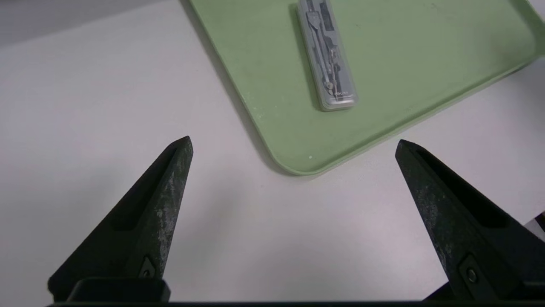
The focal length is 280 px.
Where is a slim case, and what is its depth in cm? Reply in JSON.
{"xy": [327, 58], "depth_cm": 26.7}
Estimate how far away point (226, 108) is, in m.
0.254
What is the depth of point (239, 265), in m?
0.223
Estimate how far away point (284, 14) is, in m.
0.286
